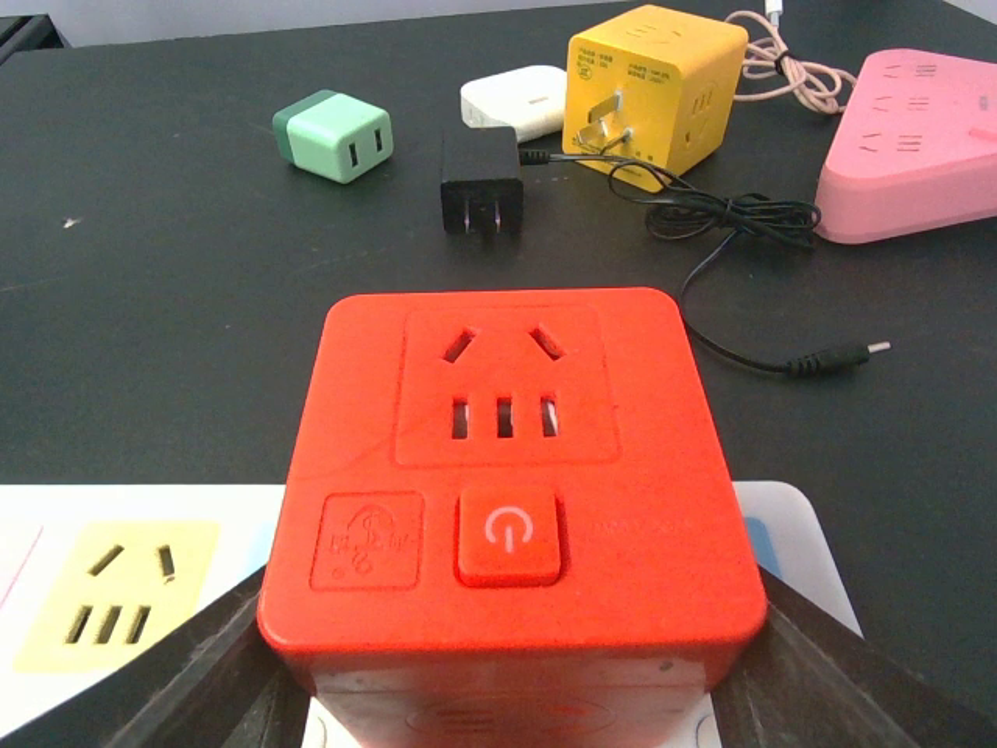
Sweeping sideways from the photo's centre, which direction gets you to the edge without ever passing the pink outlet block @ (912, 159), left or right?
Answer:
left
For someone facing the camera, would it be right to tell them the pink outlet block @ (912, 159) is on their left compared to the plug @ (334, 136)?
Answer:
yes
